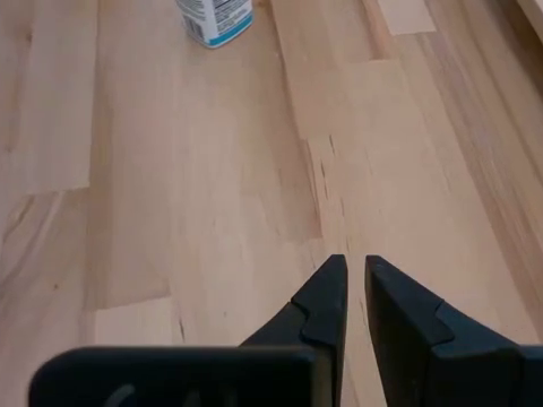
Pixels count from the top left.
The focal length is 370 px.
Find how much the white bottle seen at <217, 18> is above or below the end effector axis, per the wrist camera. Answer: That's 9.1 centimeters up, gripper frame.
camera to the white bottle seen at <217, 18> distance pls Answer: Its depth is about 26.5 centimeters.
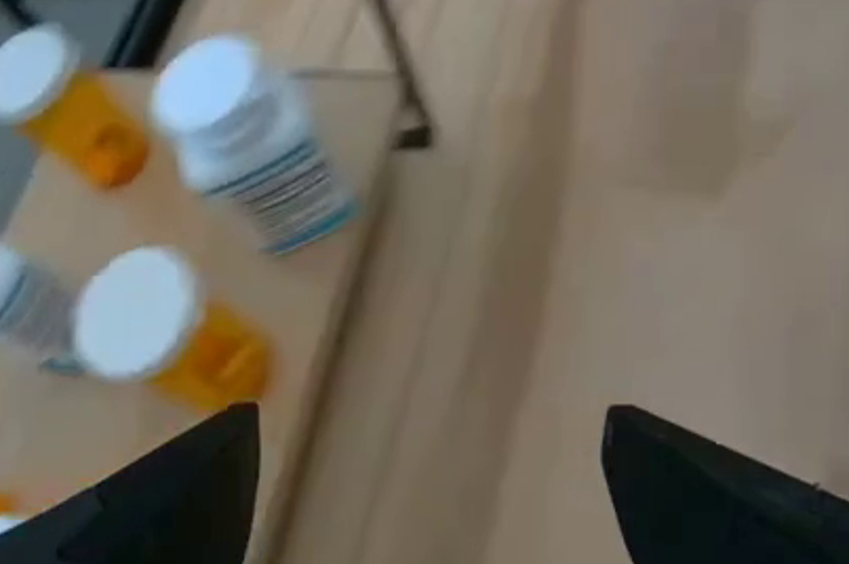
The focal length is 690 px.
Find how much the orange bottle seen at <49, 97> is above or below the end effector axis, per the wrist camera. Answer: That's 4.8 centimeters up, gripper frame.
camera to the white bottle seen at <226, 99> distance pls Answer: Its depth is about 21.7 centimeters.
